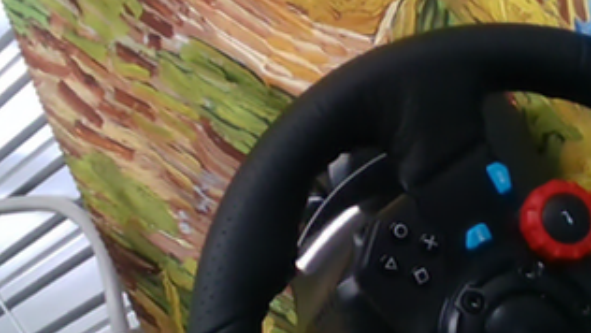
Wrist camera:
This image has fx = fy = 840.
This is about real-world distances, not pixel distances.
distance from the spot at pixel (259, 131) to the spot at pixel (376, 64)	0.27 m.
the spot at pixel (391, 105) vs the spot at pixel (358, 309) closest	The spot at pixel (391, 105).
distance the spot at pixel (418, 55) to the spot at pixel (358, 309)	0.13 m.
the spot at pixel (259, 131) distance from viewpoint	0.60 m.
the spot at pixel (391, 105) ↔ the spot at pixel (397, 247) distance	0.06 m.
